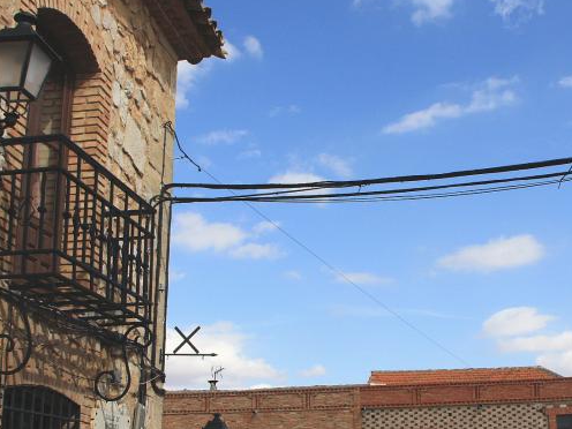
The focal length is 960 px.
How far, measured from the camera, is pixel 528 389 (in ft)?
94.0

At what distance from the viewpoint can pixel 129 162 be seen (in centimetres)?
797

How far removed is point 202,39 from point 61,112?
2227 mm

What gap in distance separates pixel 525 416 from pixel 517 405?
42cm

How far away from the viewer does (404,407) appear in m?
29.7

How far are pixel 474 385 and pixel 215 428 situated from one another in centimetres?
1725

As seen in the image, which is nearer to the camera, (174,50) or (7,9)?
(7,9)

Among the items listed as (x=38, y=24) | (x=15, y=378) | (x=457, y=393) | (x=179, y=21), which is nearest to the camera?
(x=15, y=378)

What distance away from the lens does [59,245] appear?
621 centimetres

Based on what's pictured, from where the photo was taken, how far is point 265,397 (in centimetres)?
3062

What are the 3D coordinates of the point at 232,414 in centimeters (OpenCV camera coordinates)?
(-172, 645, 3076)

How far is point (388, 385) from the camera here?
99.2 ft

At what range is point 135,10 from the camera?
835 centimetres

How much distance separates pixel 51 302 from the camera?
631 centimetres

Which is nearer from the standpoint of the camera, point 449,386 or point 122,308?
point 122,308

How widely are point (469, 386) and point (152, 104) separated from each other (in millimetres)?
22673

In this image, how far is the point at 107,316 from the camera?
6714mm

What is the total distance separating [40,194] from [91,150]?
117 cm

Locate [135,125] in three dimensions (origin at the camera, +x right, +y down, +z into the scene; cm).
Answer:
(-124, -73, 813)

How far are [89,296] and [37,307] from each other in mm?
355

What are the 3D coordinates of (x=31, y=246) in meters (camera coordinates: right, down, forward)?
(-1.52, 0.20, 5.89)

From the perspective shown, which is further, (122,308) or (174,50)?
(174,50)

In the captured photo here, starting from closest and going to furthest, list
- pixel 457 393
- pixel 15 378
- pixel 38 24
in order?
1. pixel 15 378
2. pixel 38 24
3. pixel 457 393
